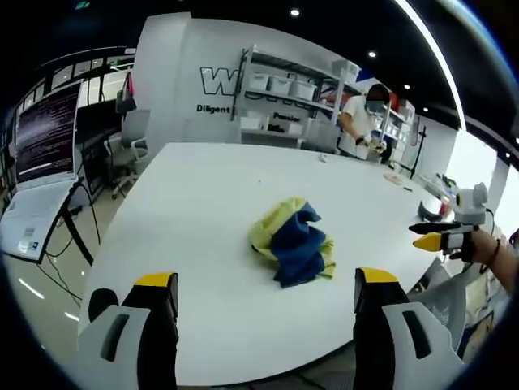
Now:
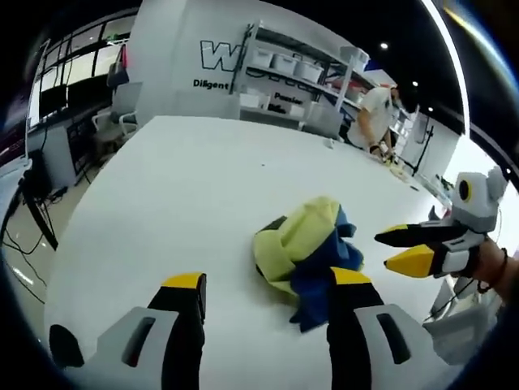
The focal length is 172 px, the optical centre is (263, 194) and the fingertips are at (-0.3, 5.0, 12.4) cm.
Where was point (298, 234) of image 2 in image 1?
[275, 220]
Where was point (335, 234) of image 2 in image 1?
[295, 216]
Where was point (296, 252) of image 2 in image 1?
[272, 229]
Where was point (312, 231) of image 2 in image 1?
[282, 216]
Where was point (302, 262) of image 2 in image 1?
[275, 234]
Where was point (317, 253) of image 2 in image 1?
[284, 229]
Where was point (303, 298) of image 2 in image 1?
[281, 261]
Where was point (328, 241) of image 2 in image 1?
[291, 221]
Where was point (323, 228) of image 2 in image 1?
[288, 214]
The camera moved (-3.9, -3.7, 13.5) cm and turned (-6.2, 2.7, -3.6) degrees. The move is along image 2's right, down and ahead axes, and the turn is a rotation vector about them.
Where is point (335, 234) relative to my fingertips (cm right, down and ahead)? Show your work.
Same point in image 1: (295, 216)
Lens distortion: too large to triangulate
Estimated depth ≈ 17.9 cm
Right of the camera ≈ 8.1 cm
Down from the camera ≈ 4.5 cm
Offset = (right, down, depth) - fingertips = (8.1, 4.5, 17.9) - (-0.3, 5.0, 12.4) = (8.4, -0.5, 5.5) cm
Would the fingertips close on that exact spot? no
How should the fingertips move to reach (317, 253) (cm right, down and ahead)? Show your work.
Same point in image 1: (284, 229)
Lens distortion: too large to triangulate
Estimated depth ≈ 17.4 cm
Right of the camera ≈ 5.9 cm
Down from the camera ≈ 6.3 cm
Offset = (right, down, depth) - fingertips = (5.9, 6.3, 17.4) - (-0.3, 5.0, 12.4) = (6.2, 1.3, 5.0) cm
Would the fingertips close on that exact spot? no
